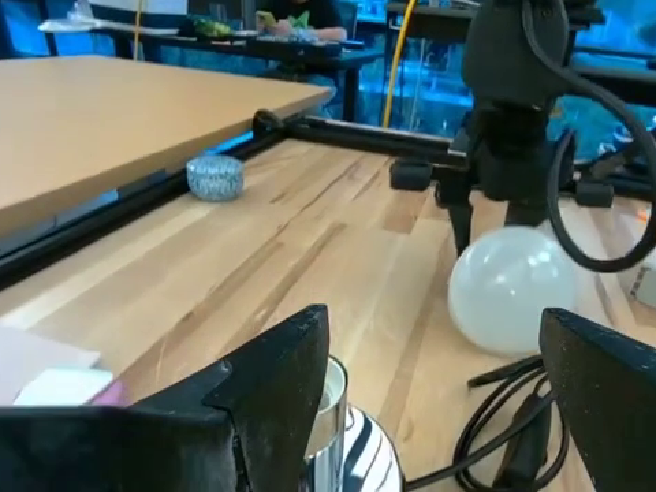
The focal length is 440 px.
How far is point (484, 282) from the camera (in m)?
0.29
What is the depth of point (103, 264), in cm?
38.8
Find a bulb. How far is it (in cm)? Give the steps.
Position in the image: (513, 275)
Edges: (469, 340), (551, 239)
Size in the image = sqrt((551 - 469)**2 + (340 - 239)**2) = 130 px
Physical size ~ 8.9 cm
Distance = focal length * physical size / size in the image = 440 * 8.9 / 130 = 30.1 cm
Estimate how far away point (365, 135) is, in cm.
80.7
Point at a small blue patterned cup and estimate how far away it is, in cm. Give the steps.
Position in the image: (215, 171)
Edges: (187, 178), (242, 178)
Size in the image = 242 - 187 = 55 px
Physical size ~ 6.2 cm
Distance = focal length * physical size / size in the image = 440 * 6.2 / 55 = 49.6 cm
